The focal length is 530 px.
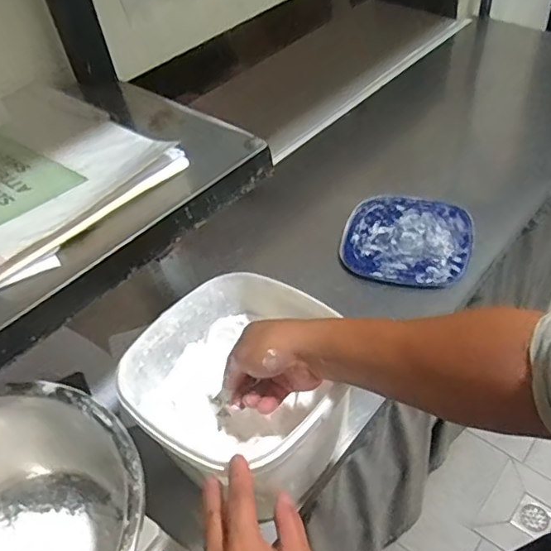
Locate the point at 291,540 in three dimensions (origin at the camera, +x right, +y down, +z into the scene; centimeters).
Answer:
(1.4, 21.7, 42.0)

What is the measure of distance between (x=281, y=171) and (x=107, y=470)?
2.238 ft

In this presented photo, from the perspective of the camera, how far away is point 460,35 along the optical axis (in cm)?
148.3

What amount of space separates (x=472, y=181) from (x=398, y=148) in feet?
0.907

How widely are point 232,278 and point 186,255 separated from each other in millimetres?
313

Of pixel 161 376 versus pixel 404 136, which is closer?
pixel 161 376

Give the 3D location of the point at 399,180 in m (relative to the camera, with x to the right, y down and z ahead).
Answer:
(0.435, -0.324, 1.832)

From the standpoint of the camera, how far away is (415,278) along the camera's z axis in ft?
2.709

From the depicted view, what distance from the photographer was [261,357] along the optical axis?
513 mm

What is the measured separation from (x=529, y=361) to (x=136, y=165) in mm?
429

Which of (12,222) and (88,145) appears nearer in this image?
(12,222)

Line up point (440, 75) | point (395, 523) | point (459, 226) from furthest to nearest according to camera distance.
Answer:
1. point (440, 75)
2. point (395, 523)
3. point (459, 226)

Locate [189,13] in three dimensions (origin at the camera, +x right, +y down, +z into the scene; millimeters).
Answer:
(-125, -396, 866)

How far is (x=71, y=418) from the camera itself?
52.3 cm

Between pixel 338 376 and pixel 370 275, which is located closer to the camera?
pixel 338 376

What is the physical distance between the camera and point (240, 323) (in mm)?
687

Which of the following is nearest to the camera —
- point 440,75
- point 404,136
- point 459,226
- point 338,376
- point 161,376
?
point 338,376

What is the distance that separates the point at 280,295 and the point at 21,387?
0.283m

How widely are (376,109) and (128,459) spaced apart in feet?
4.908

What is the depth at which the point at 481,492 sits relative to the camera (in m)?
1.339

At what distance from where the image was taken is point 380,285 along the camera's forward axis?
0.835 meters

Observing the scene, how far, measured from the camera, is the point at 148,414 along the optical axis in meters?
0.558

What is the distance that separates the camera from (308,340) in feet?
1.637
